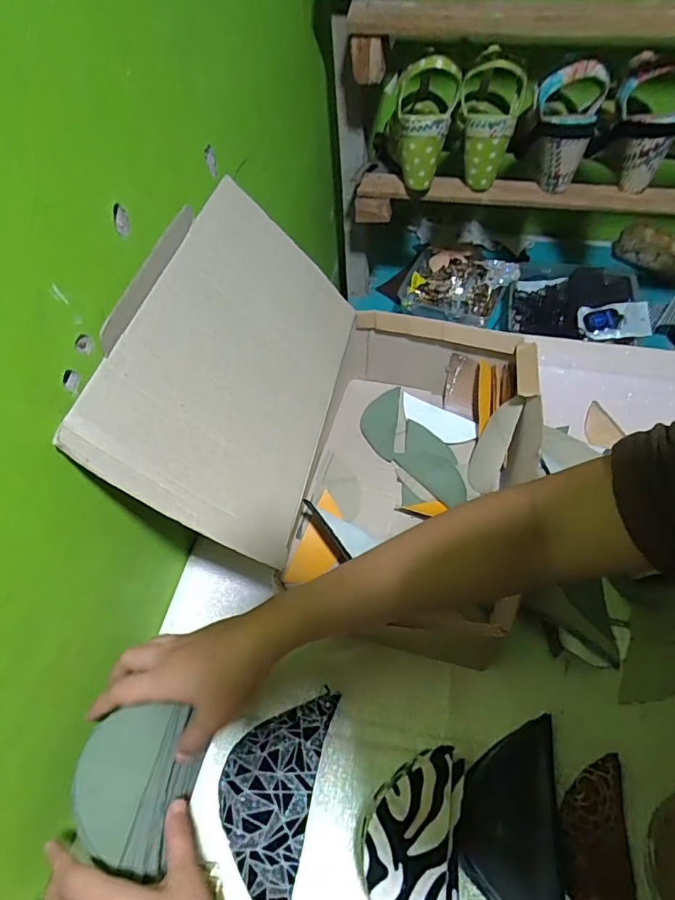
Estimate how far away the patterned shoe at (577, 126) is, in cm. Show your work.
Edge pixels: (588, 59), (542, 190)
Physical size parallel to the image plane ≈ 17.6 cm
Size in pixels = √((588 − 542)² + (190 − 59)²) = 139 px
Focal length ≈ 510 px
Distance = focal length × physical size / size in pixels = 510 × 17.6 / 139 = 64.6 cm
